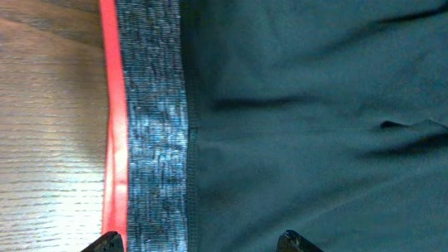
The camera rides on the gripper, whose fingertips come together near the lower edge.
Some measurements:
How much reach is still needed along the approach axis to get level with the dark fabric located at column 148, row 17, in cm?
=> 11.2 cm
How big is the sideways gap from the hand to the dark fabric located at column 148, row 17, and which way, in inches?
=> left: 1.3 in
